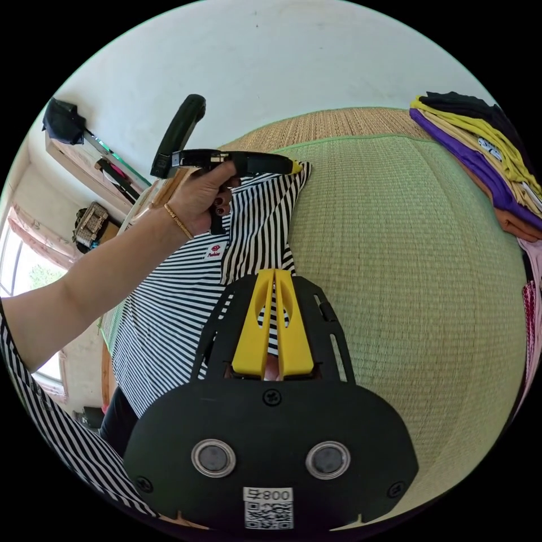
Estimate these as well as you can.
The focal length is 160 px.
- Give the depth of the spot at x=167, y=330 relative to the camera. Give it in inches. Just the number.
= 11.3
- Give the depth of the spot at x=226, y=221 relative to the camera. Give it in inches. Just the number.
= 12.6
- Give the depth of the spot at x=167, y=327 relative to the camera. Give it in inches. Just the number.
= 11.4
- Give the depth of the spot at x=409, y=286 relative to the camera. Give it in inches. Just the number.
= 5.5
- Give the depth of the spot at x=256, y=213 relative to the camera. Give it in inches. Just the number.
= 11.3
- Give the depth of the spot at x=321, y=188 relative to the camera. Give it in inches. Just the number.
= 9.8
